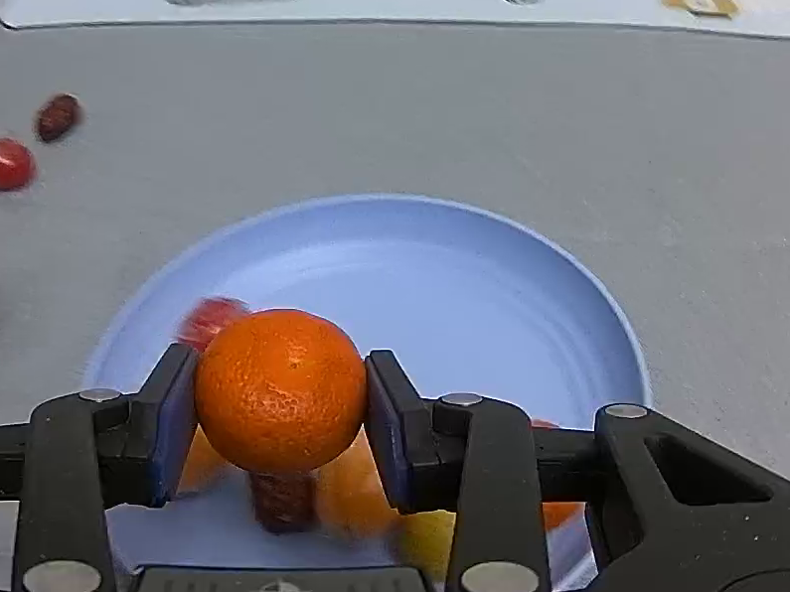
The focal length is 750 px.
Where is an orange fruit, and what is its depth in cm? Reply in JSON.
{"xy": [280, 383], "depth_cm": 12.2}
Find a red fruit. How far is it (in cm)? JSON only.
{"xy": [4, 168], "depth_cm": 40.5}
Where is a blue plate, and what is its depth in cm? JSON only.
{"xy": [479, 303], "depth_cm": 29.6}
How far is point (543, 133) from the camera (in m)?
0.391
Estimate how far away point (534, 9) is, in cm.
49.6
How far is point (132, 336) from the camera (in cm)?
29.0
